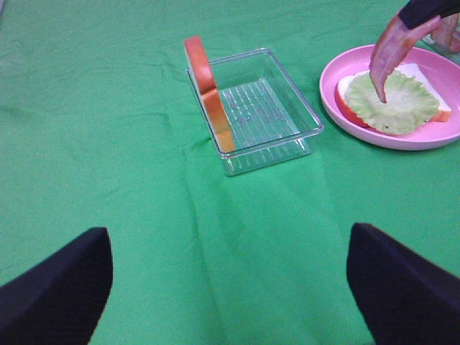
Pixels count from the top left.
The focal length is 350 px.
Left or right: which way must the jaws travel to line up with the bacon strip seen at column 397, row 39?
Right.
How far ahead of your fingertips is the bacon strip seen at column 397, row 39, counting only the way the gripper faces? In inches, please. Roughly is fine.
12 inches.
